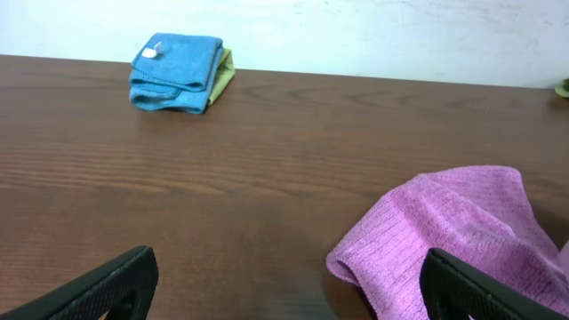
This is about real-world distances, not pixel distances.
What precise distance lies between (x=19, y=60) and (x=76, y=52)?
98 mm

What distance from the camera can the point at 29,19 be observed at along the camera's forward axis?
0.548 meters

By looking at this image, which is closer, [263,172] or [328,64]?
[263,172]

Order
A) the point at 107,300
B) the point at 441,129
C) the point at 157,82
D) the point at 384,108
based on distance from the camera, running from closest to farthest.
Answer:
the point at 107,300 → the point at 157,82 → the point at 441,129 → the point at 384,108

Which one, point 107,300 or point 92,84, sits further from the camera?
point 92,84

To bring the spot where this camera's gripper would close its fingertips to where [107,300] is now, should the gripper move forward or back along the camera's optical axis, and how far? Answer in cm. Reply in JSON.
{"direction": "back", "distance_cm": 2.4}

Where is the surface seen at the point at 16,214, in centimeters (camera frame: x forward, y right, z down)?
(28.5, -26.9, 5.4)

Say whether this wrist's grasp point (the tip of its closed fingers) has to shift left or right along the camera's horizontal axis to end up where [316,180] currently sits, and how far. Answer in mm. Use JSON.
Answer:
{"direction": "right", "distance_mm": 37}

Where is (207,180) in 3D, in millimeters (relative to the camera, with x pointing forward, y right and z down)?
(341, -93, 24)

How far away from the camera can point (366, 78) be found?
2.006 feet

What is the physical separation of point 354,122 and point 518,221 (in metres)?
0.250

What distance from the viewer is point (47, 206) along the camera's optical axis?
29.5 cm

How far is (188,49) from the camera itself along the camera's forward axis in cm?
47.4

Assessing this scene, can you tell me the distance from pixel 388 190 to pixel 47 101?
0.525m

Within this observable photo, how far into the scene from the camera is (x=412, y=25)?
0.572 metres

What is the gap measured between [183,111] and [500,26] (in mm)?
636

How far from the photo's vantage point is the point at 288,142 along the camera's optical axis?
1.352ft

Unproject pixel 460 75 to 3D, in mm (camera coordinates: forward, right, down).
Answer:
(634, 384, -190)

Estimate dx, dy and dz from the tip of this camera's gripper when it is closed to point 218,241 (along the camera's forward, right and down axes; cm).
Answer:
(18.3, -6.5, 4.4)

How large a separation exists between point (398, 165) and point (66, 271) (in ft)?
1.248

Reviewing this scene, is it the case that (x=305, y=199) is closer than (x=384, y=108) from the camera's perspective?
Yes

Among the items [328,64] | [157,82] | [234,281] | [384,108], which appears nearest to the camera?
[234,281]

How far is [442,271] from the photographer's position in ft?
0.272

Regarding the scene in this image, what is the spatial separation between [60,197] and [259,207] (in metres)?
0.211

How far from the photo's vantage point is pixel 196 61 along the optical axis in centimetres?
45.6

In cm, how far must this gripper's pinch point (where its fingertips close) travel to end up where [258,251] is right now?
18.7

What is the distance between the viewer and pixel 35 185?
315 mm
